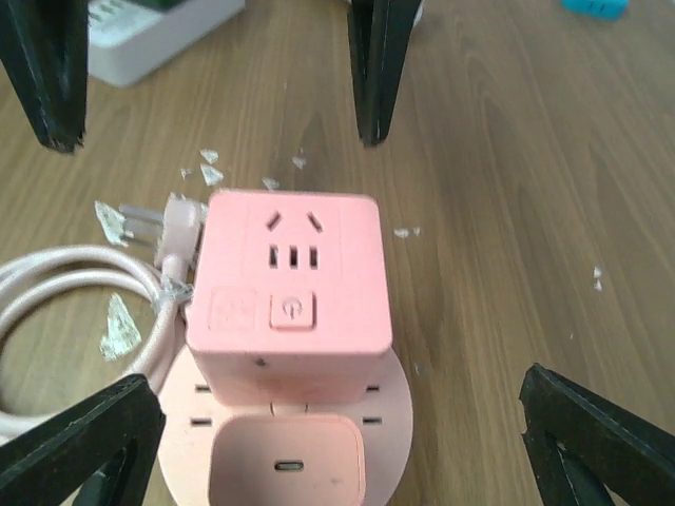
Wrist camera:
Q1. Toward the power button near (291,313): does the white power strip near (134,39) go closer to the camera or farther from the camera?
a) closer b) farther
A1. a

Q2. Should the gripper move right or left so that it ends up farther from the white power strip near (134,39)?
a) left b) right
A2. b

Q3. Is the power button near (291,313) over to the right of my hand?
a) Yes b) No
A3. b

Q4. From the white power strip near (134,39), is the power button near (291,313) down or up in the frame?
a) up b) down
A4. b

